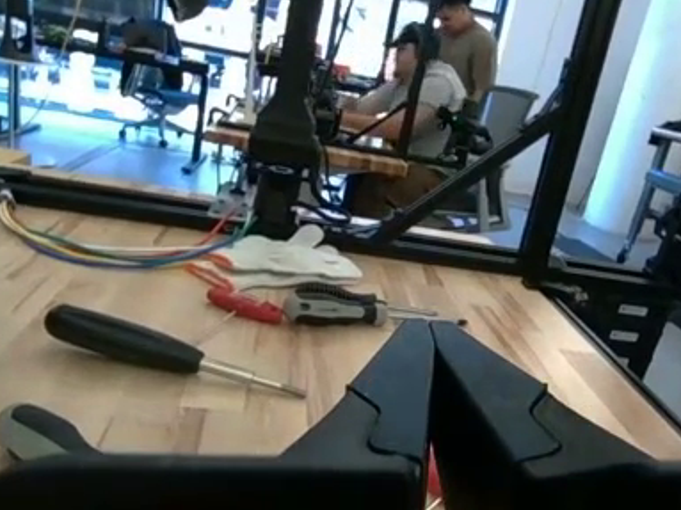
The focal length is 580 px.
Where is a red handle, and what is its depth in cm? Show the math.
Location: (258, 311)
Edges: (207, 293), (281, 318)
Size in pixels = sqrt((281 - 207)^2 + (318 - 293)^2) = 78 px
Physical size ≈ 7.5 cm
Distance from the camera = focal length * physical size / size in pixels = 580 * 7.5 / 78 = 55.8 cm
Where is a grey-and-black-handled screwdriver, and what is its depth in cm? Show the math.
Location: (102, 333)
Edges: (46, 315), (255, 385)
Size in pixels = sqrt((255 - 46)^2 + (385 - 315)^2) = 220 px
Physical size ≈ 15.9 cm
Distance from the camera = focal length * physical size / size in pixels = 580 * 15.9 / 220 = 41.9 cm
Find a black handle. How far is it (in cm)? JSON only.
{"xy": [34, 434], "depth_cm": 32.5}
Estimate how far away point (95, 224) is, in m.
0.691
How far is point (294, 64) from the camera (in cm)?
67.9
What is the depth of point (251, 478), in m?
0.036
